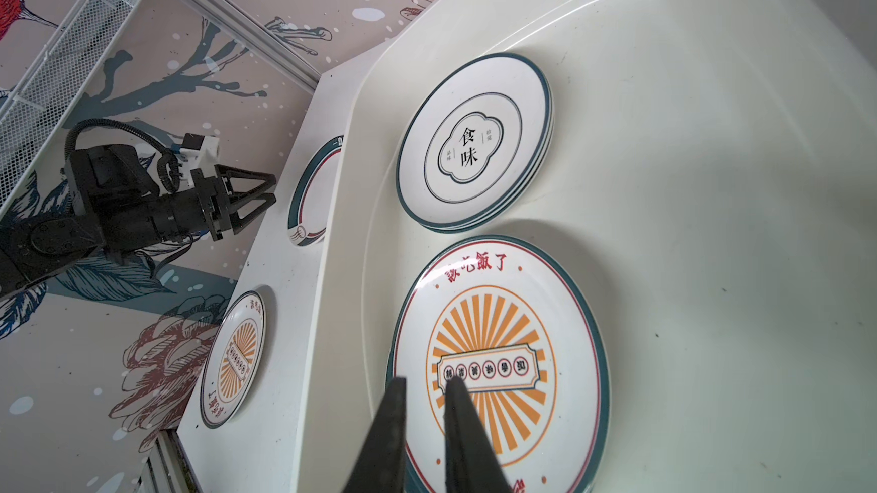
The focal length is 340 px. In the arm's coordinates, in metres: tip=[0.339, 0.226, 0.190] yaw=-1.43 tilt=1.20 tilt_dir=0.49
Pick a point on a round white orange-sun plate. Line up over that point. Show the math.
Round white orange-sun plate: at (498, 324)
Spot straight below the gripper: (592, 417)
Error right in the picture ≈ -0.054 m
Error up in the picture ≈ 0.058 m
Picture right, in the arm's axes = (cos(yaw), sin(yaw)) = (cos(-1.43), sin(-1.43)) = (0.140, -0.990)
Picture up, in the arm's axes = (-sin(yaw), cos(yaw)) = (0.990, 0.140)
Move = error right · picture right + error up · picture up = -0.054 · (0.140, -0.990) + 0.058 · (0.990, 0.140) = (0.050, 0.062) m
New position = tip + move = (0.339, 0.226) + (0.050, 0.062) = (0.389, 0.288) m
Distance to move = √(0.050² + 0.062²) = 0.080 m
Lined up before the move (within 0.02 m)? 0.080 ≥ 0.02, so no
